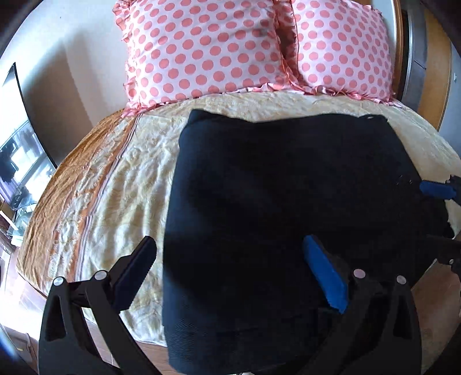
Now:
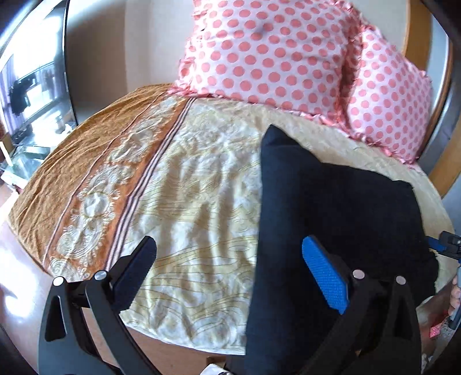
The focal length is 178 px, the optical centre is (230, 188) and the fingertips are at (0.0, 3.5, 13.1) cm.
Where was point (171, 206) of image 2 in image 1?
[115, 215]
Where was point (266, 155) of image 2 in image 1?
[181, 140]
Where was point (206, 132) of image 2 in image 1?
[148, 140]
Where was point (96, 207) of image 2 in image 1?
[68, 233]
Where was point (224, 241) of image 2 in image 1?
[154, 233]
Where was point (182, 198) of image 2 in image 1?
[123, 205]
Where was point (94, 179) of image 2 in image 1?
[66, 212]
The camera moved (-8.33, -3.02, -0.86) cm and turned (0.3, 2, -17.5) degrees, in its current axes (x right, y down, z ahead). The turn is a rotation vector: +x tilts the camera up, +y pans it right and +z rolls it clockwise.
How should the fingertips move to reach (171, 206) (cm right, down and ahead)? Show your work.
In image 1: (115, 215)
Lens distortion: too large to triangulate
Depth ~ 18.0 cm
Right of the camera ~ -6.2 cm
Down from the camera ~ 1.9 cm
Offset = (right, down, depth) - fingertips = (-6.2, 1.9, 18.0) - (0.0, 3.5, 13.1) = (-6.2, -1.6, 4.9) cm
Between the fingers? no
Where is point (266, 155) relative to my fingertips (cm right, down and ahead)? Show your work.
In image 1: (181, 140)
Lens distortion: small
Corrected for the turn = (181, 140) rotated by (-0.3, -2, 17.5) degrees = (191, 127)
Disparity in x = 191 - 266 = -75 px
Pixels from centre = 191 - 230 = -39 px
Depth = (focal length * move right - pixels from centre * move ahead) / disparity = (178 * (-8.33) - (-39) * (-0.86)) / (-75) = (-1482.74 - 33.54) / (-75) = -1516.28 / (-75) = 20.2 cm
Right of the camera ~ 4.2 cm
Down from the camera ~ -3.8 cm
Offset = (right, down, depth) - fingertips = (4.2, -3.8, 20.2) - (0.0, 3.5, 13.1) = (4.2, -7.3, 7.1) cm
Between the fingers? no
